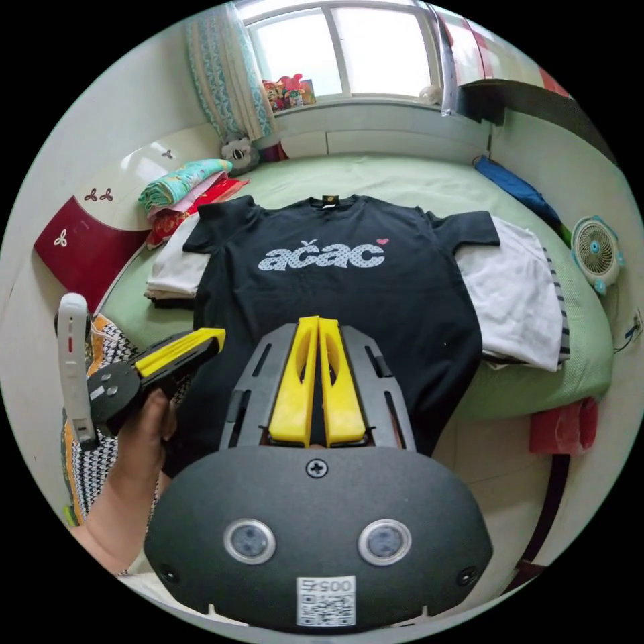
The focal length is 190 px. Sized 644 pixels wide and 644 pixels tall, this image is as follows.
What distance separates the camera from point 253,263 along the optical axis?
44.3 cm

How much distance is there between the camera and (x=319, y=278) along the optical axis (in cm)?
38.6

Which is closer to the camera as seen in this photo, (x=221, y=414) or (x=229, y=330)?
(x=221, y=414)

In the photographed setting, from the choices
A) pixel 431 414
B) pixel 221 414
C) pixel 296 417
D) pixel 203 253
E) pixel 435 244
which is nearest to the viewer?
pixel 296 417

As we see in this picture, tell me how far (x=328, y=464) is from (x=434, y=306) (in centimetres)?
31.4

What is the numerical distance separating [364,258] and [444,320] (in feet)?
0.703

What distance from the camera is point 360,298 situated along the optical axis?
341mm

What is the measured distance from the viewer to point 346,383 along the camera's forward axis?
77 millimetres

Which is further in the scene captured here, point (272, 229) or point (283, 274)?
point (272, 229)

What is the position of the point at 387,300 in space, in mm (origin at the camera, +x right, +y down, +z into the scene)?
(113, -45, 325)

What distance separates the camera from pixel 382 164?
2.785 ft

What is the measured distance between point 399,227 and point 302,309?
334 mm

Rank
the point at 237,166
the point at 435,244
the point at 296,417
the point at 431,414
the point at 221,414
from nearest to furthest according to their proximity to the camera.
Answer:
the point at 296,417 < the point at 431,414 < the point at 221,414 < the point at 435,244 < the point at 237,166

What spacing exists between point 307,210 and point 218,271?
0.337 meters

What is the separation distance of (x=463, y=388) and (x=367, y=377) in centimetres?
22.7

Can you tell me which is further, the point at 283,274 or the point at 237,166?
the point at 237,166

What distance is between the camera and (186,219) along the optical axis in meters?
0.485

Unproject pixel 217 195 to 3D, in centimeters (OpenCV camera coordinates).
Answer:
(-60.5, -73.5, 81.1)

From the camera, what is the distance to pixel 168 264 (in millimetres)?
405

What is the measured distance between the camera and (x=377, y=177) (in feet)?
2.286

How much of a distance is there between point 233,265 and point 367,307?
33.0cm

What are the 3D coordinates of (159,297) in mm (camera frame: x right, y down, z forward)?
(-474, -82, 414)

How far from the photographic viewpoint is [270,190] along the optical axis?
76.8cm
